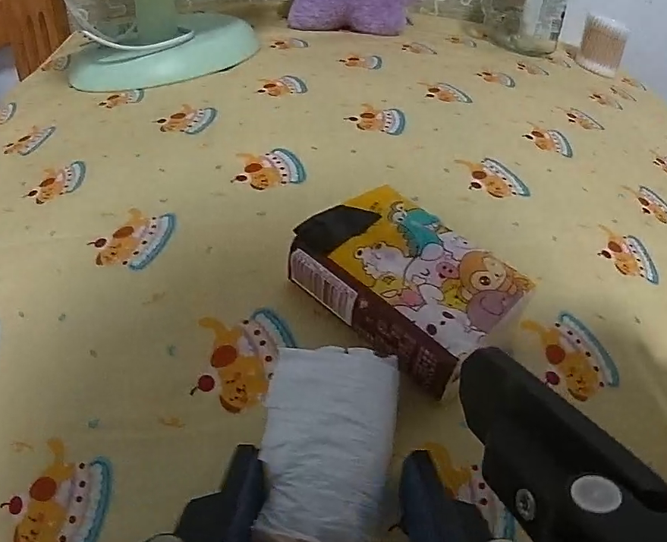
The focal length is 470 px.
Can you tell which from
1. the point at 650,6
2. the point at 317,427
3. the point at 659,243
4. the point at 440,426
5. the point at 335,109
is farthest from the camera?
the point at 650,6

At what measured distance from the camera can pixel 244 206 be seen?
8.12 inches

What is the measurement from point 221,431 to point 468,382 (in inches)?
2.94

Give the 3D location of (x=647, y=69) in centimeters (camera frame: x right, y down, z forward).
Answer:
(48.8, -33.9, 56.6)

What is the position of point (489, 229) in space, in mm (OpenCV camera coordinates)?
(71, -20, 205)

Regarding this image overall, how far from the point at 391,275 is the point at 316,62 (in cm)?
27.2

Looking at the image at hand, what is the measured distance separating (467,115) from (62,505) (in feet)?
1.01

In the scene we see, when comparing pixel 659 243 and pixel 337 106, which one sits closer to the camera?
pixel 659 243

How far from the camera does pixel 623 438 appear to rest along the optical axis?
13.1cm

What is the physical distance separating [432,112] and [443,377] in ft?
0.71

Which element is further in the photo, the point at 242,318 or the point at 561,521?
the point at 242,318

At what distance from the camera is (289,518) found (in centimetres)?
9.0

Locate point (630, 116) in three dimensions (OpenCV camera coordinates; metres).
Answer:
(0.276, -0.156, 0.360)

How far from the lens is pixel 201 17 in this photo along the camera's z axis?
394 millimetres

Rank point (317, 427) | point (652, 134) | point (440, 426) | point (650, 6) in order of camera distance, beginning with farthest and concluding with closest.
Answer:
point (650, 6) > point (652, 134) > point (440, 426) > point (317, 427)

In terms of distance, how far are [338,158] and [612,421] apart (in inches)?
7.00

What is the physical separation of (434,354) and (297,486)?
5.5cm

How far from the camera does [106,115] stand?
0.28m

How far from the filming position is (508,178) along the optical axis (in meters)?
0.24

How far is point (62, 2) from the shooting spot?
1.431ft

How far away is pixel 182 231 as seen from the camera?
0.19 metres

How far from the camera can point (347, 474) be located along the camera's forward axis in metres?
0.10
